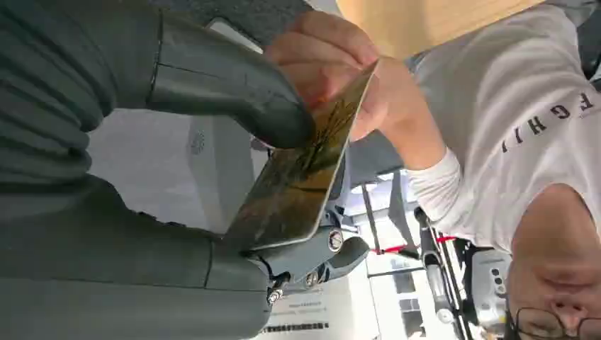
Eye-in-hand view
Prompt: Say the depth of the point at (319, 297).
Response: around 4.802 m

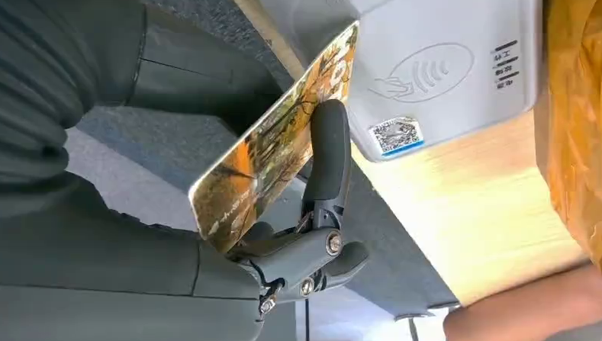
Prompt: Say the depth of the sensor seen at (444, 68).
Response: around 0.131 m

